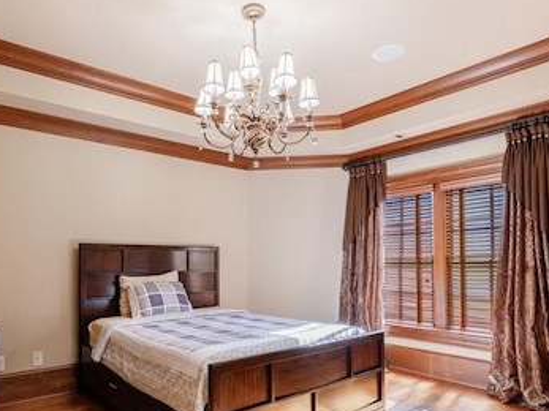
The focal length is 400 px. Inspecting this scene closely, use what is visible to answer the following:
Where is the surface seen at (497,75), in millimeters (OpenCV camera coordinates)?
(1744, -1007, 3551)

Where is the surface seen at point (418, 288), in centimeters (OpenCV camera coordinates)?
(148, 90, 430)

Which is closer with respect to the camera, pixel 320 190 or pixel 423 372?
pixel 423 372

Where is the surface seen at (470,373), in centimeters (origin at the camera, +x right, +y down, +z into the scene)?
(182, 161, 380)

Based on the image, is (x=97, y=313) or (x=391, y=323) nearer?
(x=97, y=313)

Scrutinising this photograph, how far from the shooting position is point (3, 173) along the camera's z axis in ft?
10.4

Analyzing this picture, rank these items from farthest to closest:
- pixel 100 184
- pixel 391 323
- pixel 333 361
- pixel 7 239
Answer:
pixel 391 323
pixel 100 184
pixel 7 239
pixel 333 361

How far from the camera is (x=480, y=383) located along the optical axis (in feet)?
12.2

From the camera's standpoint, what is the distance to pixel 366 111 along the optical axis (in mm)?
4407

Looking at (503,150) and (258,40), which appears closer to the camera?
(258,40)

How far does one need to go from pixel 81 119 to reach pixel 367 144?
115 inches

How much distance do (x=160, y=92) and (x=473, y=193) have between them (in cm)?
312

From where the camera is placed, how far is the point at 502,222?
3.75 m

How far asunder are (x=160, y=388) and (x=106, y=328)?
1.05 meters

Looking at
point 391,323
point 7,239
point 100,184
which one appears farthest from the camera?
point 391,323

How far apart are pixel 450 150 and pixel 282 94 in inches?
92.4

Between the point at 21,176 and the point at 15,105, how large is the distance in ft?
1.91

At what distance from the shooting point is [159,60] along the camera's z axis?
326cm

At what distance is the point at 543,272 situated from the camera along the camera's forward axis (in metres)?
3.38

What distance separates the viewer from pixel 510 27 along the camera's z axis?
3072 mm

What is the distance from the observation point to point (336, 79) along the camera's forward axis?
3.75 meters

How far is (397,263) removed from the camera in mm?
4490

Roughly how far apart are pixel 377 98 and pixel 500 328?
2.39m
